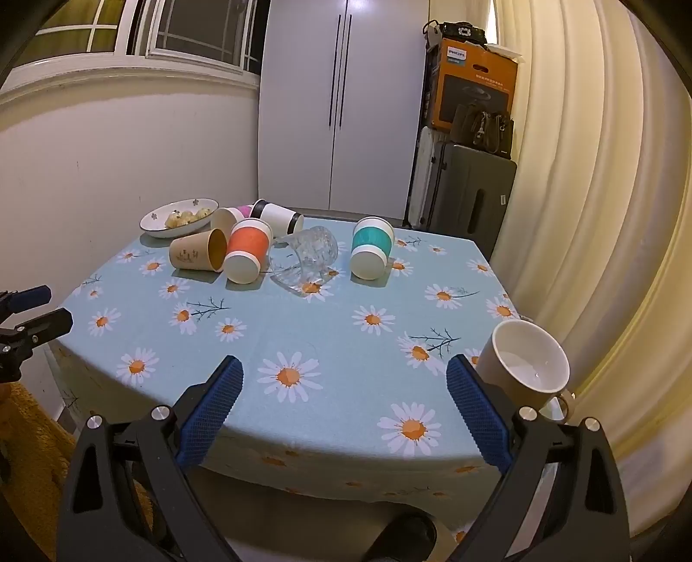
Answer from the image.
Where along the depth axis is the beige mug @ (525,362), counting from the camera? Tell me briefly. 9.9 in.
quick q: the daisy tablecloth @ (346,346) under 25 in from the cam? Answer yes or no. yes
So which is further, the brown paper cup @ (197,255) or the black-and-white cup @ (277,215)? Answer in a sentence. The black-and-white cup is further.
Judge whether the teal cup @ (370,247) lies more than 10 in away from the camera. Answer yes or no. yes
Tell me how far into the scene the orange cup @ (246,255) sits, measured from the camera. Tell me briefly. Somewhere near 13.9 in.
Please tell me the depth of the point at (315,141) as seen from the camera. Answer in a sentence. The point at (315,141) sits about 58.8 in away.
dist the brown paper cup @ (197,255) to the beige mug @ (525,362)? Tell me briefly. Straight line: 18.8 in.
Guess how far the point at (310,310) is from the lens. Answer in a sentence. It's about 13.8 in away.
